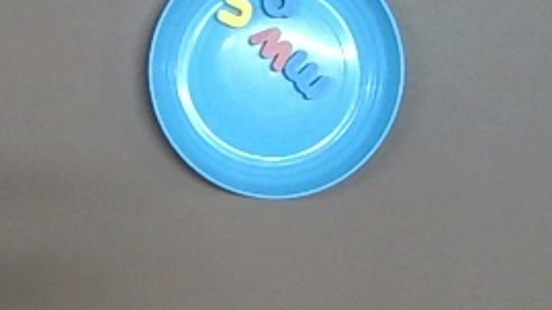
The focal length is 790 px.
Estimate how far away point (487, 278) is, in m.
0.646
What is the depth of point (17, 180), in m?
0.636
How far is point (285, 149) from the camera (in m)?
0.631
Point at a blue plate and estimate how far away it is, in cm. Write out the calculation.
Location: (277, 66)
Opposite edges: (150, 70), (403, 70)
Span in pixels = 403 - 150 = 253 px
Real span ≈ 19.7 cm
Distance from the camera = focal length * real span / span in pixels = 790 * 19.7 / 253 = 61.5 cm
